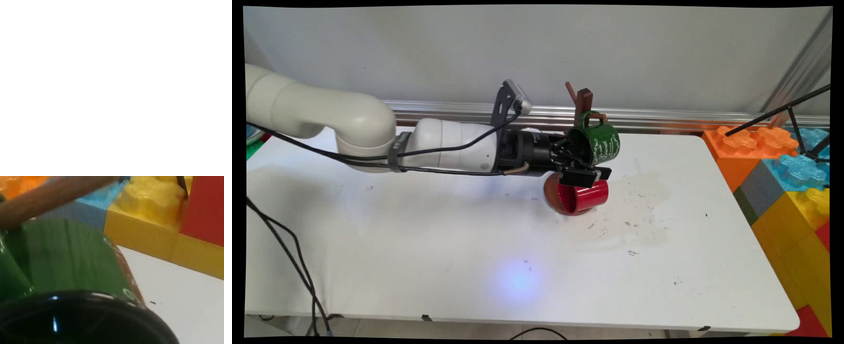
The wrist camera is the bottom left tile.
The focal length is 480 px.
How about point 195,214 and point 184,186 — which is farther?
point 184,186

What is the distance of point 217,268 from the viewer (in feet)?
3.188

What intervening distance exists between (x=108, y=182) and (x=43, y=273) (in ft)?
0.136

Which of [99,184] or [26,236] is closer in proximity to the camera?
[99,184]

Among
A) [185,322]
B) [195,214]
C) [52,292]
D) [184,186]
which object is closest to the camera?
[52,292]

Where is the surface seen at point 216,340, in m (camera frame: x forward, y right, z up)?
(0.558, 0.120, -0.093)

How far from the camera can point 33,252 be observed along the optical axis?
192 millimetres

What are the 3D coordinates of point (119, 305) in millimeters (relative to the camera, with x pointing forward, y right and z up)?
(173, 3, -16)

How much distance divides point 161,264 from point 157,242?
320 mm

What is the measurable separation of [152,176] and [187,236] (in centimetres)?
20.0

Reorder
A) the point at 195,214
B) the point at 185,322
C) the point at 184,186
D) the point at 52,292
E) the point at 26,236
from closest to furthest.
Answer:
the point at 52,292 → the point at 26,236 → the point at 185,322 → the point at 195,214 → the point at 184,186

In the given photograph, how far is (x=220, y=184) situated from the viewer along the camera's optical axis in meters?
0.882

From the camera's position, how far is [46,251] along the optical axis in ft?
0.634

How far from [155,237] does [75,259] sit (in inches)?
31.11

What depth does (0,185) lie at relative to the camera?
2.912ft

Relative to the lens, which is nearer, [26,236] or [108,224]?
[26,236]

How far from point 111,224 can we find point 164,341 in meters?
0.809

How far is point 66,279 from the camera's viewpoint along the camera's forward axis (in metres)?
0.179

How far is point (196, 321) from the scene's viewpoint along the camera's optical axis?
57.8 cm

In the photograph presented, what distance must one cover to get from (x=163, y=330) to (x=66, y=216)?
2.723ft

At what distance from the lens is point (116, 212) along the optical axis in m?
0.968

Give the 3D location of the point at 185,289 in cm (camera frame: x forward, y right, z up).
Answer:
(62.7, 9.6, -3.9)

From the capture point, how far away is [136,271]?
0.641 metres
